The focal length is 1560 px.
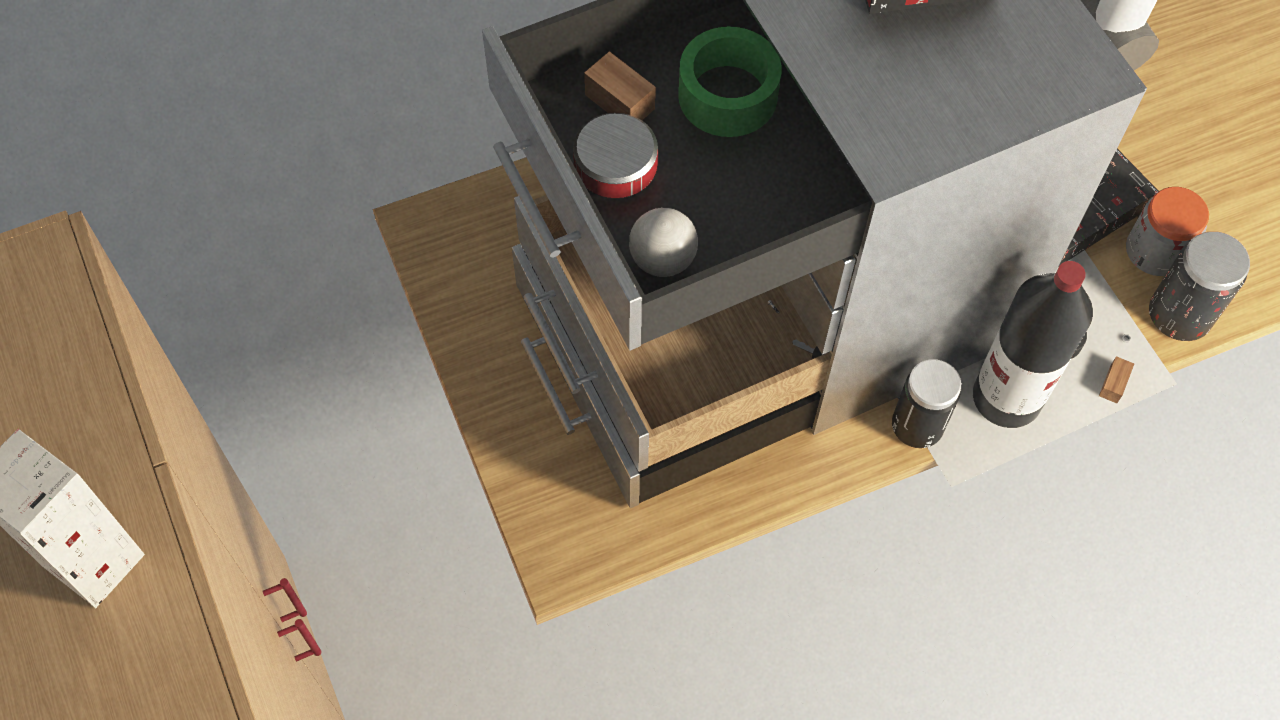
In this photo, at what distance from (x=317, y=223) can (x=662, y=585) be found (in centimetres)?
98.2

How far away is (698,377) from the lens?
6.013ft

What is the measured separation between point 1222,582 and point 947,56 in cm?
153.8

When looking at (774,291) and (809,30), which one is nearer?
(809,30)

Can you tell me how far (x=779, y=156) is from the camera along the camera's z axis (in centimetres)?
159.2

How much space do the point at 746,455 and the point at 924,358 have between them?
0.803 ft

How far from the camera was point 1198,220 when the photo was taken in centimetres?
194.9

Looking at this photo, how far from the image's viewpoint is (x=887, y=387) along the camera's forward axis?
6.231ft

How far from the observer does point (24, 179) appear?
305.1cm

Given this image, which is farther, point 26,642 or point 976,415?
point 976,415

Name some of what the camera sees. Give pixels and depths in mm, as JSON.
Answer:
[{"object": "jar", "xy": [1166, 229], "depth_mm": 1943}, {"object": "block", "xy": [1116, 380], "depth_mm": 1936}]

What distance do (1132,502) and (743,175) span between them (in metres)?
1.48

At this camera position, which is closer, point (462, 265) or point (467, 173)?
point (462, 265)

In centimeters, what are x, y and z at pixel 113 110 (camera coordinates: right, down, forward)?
(-105.5, -50.0, 312.5)

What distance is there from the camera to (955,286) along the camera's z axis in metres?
1.72

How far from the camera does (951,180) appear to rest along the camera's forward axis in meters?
1.48

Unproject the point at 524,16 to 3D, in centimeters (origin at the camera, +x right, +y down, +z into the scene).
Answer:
(-24.0, -71.3, 323.8)

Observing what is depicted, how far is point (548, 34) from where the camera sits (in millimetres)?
1581
